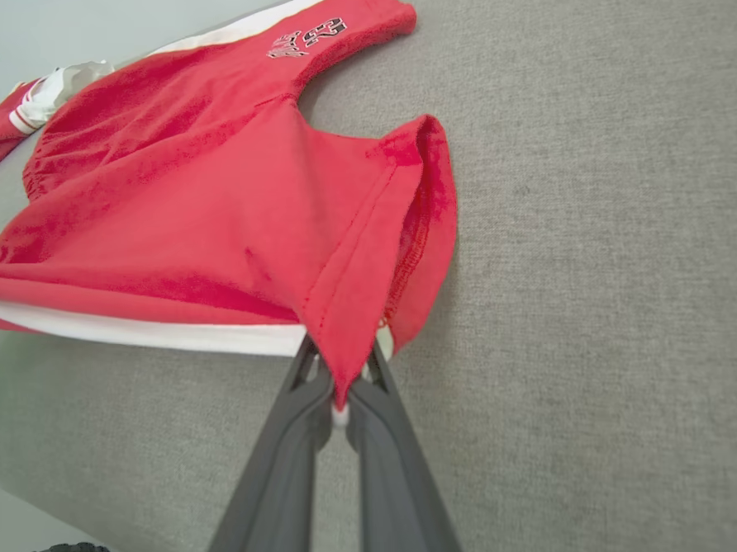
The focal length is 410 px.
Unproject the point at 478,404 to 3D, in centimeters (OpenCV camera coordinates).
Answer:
(3.9, 4.6, 14.6)

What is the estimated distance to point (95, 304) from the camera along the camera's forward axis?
0.158 m

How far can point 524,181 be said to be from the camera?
178mm

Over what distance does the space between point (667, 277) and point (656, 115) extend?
0.247ft

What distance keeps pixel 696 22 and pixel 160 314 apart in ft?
0.894

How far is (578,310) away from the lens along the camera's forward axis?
15.0 centimetres

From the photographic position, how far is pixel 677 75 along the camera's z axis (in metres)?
0.179

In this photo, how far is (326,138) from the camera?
20.5cm

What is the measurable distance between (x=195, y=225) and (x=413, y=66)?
15.4 centimetres

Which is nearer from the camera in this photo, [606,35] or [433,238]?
[433,238]

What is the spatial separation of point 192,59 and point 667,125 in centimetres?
29.7

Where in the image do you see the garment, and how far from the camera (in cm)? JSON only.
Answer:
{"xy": [188, 189], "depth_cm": 21.3}

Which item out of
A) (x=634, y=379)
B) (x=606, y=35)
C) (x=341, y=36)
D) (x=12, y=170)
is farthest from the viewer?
(x=12, y=170)

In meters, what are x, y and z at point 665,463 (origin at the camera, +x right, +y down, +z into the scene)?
(0.088, 0.056, 0.123)

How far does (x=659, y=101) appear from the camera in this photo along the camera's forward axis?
0.176m

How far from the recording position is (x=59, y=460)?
0.211m

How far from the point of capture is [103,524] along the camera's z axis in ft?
0.617

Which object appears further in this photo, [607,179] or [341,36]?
[341,36]
